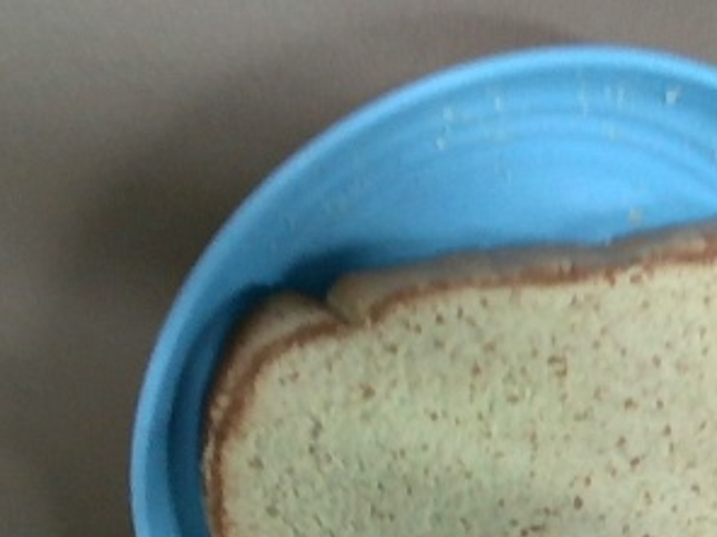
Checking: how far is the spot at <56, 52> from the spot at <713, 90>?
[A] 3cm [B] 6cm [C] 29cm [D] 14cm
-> D
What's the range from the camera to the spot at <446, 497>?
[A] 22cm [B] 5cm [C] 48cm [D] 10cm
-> A
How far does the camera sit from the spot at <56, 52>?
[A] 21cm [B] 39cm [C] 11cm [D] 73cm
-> A
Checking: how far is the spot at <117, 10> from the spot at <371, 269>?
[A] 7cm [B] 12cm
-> A
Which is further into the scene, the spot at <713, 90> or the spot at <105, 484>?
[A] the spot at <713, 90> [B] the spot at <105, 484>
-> B
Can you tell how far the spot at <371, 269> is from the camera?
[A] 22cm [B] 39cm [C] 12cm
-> A
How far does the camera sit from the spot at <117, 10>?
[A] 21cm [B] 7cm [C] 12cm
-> A
